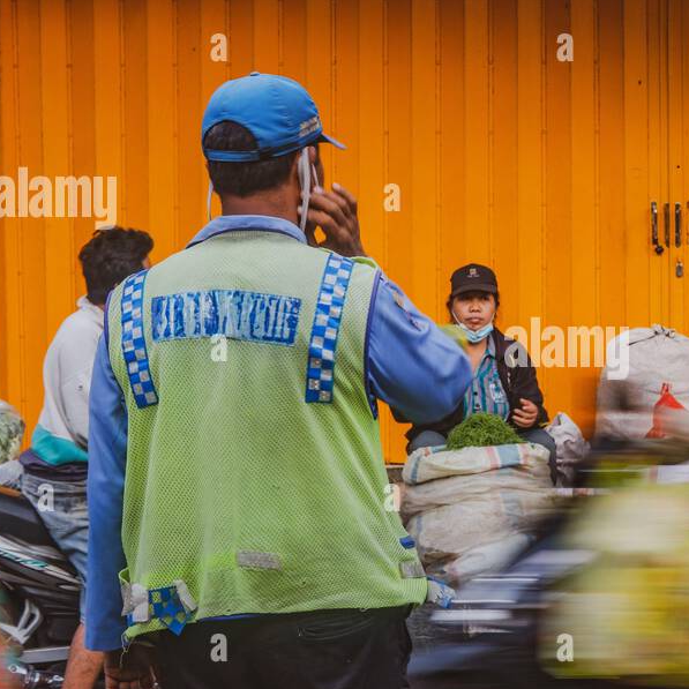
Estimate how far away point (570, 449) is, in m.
7.910
